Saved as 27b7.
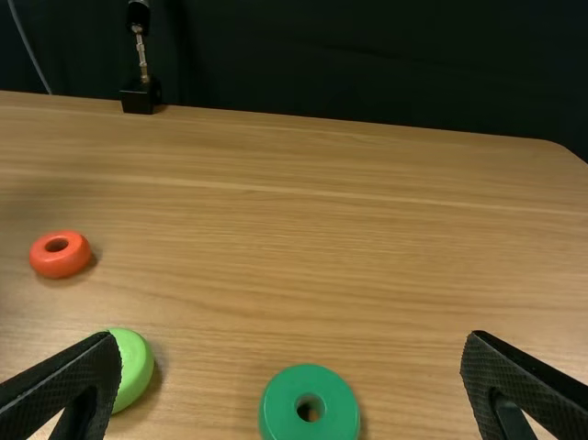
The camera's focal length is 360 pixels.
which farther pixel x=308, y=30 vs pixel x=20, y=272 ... Pixel x=308, y=30.
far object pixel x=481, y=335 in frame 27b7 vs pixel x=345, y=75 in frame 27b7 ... Pixel x=345, y=75 in frame 27b7.
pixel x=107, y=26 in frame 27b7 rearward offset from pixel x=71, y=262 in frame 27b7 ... 33 cm.
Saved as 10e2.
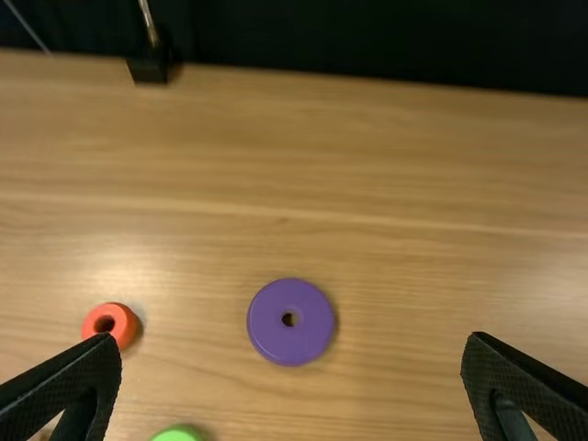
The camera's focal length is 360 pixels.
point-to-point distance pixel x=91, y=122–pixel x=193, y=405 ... 36 cm.
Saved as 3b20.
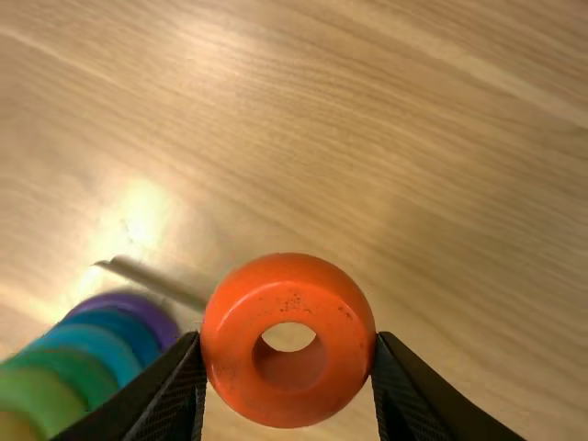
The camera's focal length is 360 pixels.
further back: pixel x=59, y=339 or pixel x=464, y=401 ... Pixel x=59, y=339.
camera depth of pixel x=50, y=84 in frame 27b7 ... 68 cm.
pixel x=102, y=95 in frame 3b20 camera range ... 24 cm.
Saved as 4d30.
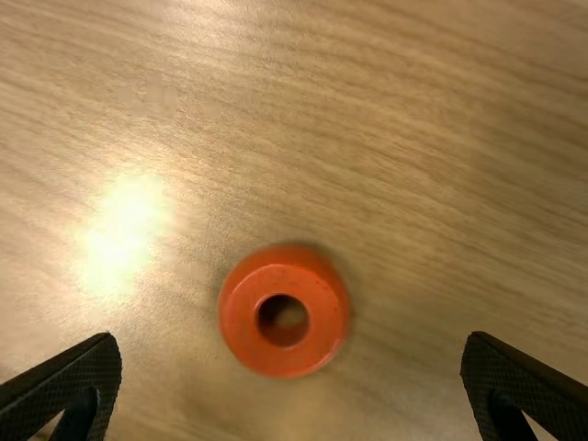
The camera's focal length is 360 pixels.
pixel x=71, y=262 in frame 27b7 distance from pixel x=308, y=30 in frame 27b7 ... 53 cm.
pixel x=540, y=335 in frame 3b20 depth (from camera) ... 24 cm.
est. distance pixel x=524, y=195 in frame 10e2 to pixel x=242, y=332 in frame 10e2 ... 36 cm.
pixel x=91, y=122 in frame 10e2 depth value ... 45 cm.
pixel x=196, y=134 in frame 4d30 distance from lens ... 12 cm.
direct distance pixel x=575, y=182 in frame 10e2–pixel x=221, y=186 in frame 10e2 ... 43 cm.
